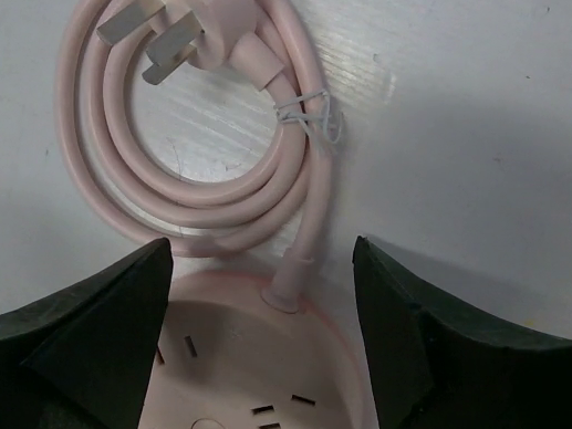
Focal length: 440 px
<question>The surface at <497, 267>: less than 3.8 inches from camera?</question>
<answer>no</answer>
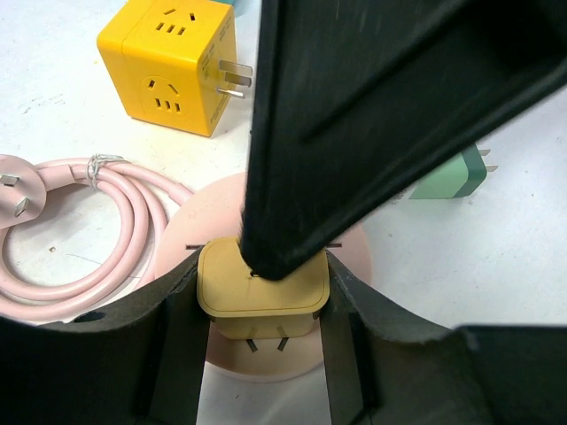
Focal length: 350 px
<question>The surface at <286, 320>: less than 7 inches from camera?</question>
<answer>yes</answer>
